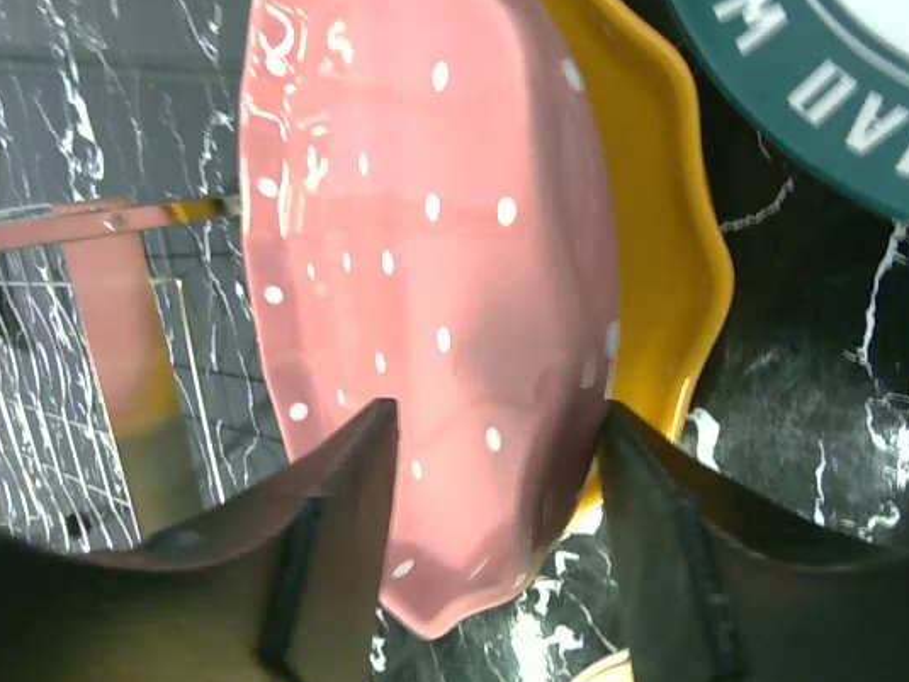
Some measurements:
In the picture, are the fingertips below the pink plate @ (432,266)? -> Yes.
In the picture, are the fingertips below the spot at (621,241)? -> Yes.
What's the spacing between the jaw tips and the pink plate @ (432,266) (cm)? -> Approximately 4.3 cm.
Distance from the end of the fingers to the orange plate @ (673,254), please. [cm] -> About 6.4 cm straight-line.
